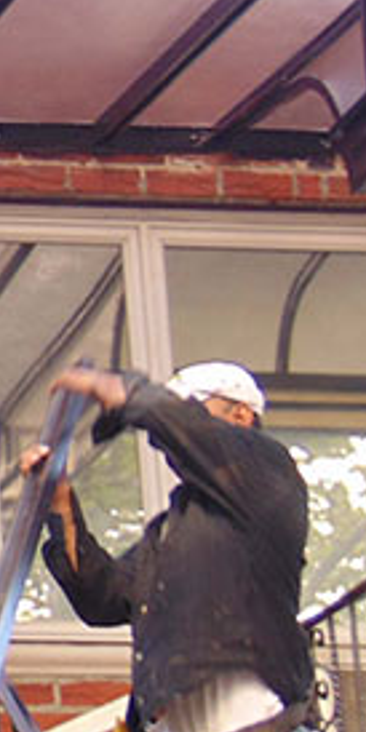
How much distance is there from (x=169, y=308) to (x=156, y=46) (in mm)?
1330

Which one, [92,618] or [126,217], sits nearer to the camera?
[92,618]

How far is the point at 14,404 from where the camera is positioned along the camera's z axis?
1139 cm

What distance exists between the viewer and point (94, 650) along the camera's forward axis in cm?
1115

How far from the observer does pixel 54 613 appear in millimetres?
11232

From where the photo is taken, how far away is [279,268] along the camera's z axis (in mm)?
11878

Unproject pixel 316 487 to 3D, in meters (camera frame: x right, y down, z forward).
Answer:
(0.48, 0.44, 11.77)

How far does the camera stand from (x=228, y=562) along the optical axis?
7.50 m

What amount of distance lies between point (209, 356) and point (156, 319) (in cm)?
26

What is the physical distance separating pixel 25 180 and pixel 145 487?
1.16 m

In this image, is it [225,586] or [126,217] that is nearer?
[225,586]

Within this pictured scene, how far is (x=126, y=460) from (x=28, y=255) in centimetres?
82

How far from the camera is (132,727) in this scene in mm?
7657

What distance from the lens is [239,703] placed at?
7393 mm

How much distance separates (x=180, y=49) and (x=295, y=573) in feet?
11.4

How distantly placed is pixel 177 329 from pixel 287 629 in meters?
4.30

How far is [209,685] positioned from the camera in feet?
24.3

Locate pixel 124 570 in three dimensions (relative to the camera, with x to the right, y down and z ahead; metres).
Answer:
(-0.15, 0.51, 8.09)

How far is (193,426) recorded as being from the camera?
7.38 meters

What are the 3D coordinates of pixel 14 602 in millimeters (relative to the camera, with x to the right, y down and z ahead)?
(-382, 537, 7398)

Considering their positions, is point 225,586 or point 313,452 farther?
point 313,452
